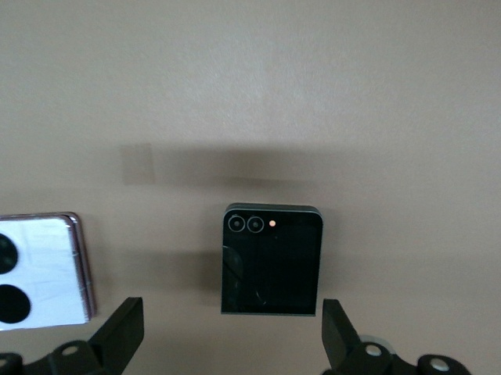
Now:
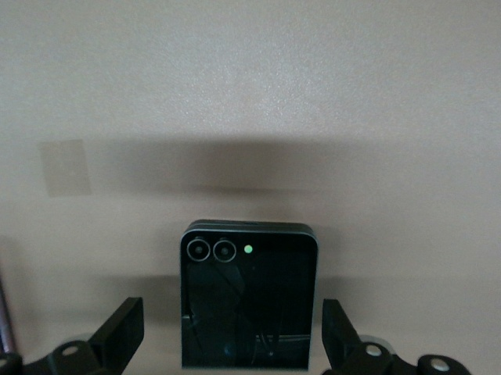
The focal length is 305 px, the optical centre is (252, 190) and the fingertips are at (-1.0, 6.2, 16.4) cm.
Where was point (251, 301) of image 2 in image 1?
[275, 261]
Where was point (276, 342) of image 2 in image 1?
[291, 294]
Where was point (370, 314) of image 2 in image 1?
[365, 277]
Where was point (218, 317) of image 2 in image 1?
[251, 273]
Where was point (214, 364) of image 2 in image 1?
[248, 309]
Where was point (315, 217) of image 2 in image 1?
[320, 201]
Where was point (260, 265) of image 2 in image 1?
[280, 235]
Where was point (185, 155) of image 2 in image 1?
[225, 155]
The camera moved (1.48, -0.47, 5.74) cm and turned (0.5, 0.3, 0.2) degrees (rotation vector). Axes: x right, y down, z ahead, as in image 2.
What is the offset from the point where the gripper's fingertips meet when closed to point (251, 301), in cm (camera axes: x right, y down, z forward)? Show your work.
In image 1: (275, 261)
Lens distortion: small
With the camera's turn undone = (275, 261) rotated by (-0.5, -0.3, -0.2) degrees = (274, 264)
Parallax in y = 264 - 301 = -37 px
Pixels from centre = 264 - 190 = 74 px
Depth = (focal length * move down - pixels from centre * move ahead) / parallax = (305 * (-0.47) - 74 * 5.74) / (-37) = (-143.35 - 424.76) / (-37) = -568.11 / (-37) = 15.4 cm
Right of the camera = (x - centre x) * depth / focal length = (251 - 252) * 15.4 / 305 = -0.1 cm
Down from the camera = (y - centre y) * depth / focal length = (301 - 190) * 15.4 / 305 = 5.6 cm
Offset = (right, down, depth) - fingertips = (-0.1, 5.6, 15.4) - (-1.0, 6.2, 16.4) = (0.9, -0.6, -1.0) cm
Is that point where the fingertips would close? yes
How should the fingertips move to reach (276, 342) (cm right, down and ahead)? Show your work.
In image 1: (291, 294)
Lens distortion: small
With the camera's turn undone = (291, 294) rotated by (-0.5, -0.3, -0.2) degrees = (290, 297)
Parallax in y = 297 - 342 = -45 px
Pixels from centre = 297 - 190 = 107 px
Depth = (focal length * move down - pixels from centre * move ahead) / parallax = (305 * (-0.47) - 107 * 5.74) / (-45) = (-143.35 - 614.18) / (-45) = -757.53 / (-45) = 16.8 cm
Right of the camera = (x - centre x) * depth / focal length = (276 - 252) * 16.8 / 305 = 1.3 cm
Down from the camera = (y - centre y) * depth / focal length = (342 - 190) * 16.8 / 305 = 8.4 cm
Offset = (right, down, depth) - fingertips = (1.3, 8.4, 16.8) - (-1.0, 6.2, 16.4) = (2.3, 2.2, 0.4) cm
Is that point where the fingertips would close? no
